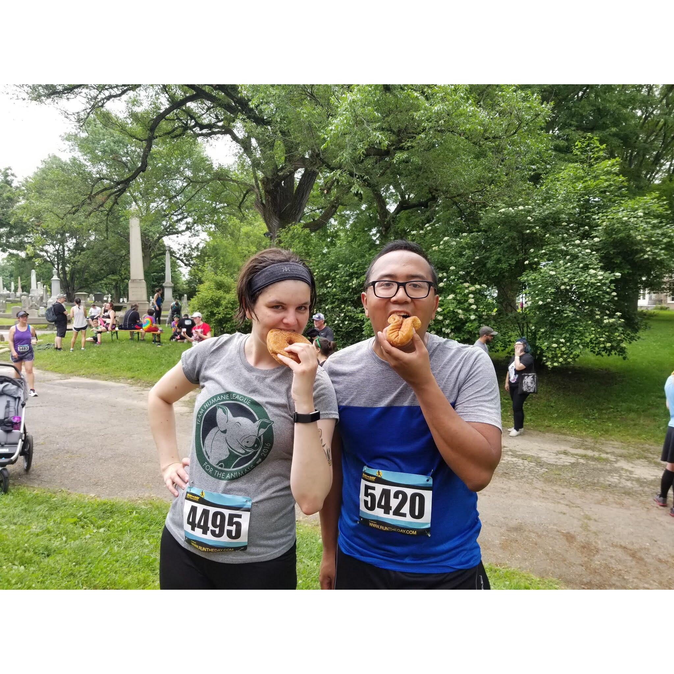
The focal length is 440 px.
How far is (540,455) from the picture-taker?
21.2 ft

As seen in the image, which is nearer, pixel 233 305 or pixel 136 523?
pixel 136 523

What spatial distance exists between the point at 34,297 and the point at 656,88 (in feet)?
100.0

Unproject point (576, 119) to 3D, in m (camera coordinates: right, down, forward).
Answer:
(7.50, -6.81, 13.82)

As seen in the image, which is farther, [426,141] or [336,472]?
[426,141]

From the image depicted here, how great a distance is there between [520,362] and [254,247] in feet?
44.7

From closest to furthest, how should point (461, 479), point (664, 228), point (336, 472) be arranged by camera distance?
point (461, 479)
point (336, 472)
point (664, 228)

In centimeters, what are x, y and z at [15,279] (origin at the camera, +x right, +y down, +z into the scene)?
(-2336, -415, 3209)

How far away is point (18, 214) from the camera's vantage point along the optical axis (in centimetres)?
1675

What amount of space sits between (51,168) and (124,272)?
12247 mm

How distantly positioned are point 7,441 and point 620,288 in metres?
10.00

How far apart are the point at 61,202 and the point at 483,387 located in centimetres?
1461

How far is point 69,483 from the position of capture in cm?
477

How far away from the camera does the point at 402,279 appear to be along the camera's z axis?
146cm

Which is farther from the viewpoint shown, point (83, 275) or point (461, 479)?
point (83, 275)

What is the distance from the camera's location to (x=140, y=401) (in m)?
8.73

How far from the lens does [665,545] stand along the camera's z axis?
3.95 meters

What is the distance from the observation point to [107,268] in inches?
1008

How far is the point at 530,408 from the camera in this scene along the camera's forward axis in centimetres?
884

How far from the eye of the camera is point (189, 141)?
1234 cm

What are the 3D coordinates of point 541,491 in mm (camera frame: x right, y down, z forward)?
(2383, 1796, 5145)

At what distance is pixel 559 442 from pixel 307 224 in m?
8.39

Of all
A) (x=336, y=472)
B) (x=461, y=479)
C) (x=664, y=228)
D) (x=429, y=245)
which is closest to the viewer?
(x=461, y=479)
